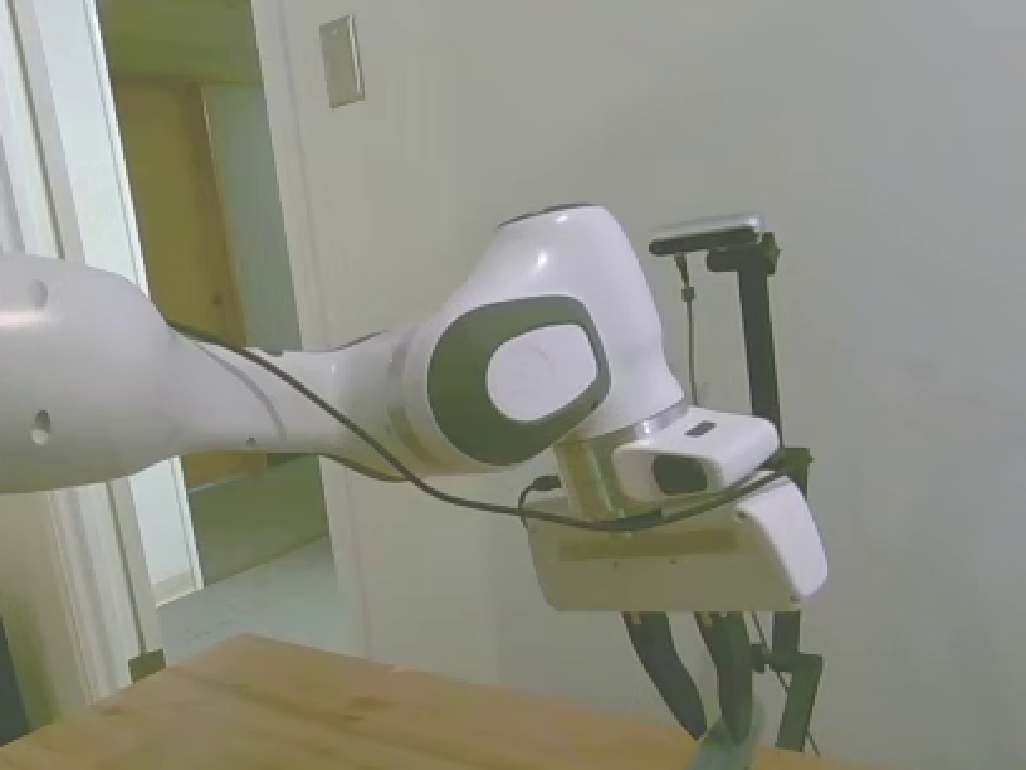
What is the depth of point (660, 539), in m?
0.597
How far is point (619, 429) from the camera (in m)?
0.564
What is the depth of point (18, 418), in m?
0.407
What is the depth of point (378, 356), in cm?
57.2
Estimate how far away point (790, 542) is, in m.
0.533
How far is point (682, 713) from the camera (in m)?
0.650
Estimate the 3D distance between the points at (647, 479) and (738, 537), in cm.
6.0
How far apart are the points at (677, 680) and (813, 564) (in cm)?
14.2
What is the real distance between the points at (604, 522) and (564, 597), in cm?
9.0
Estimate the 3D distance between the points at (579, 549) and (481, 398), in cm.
18.5
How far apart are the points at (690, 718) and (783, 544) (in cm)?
17.2
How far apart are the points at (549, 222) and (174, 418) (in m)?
0.233
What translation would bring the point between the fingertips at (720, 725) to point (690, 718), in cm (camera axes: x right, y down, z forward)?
-1.7, -0.3, 1.0
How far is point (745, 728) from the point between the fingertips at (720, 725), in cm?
2.7
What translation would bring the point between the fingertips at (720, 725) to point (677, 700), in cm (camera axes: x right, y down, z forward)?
-2.7, -1.6, 0.4
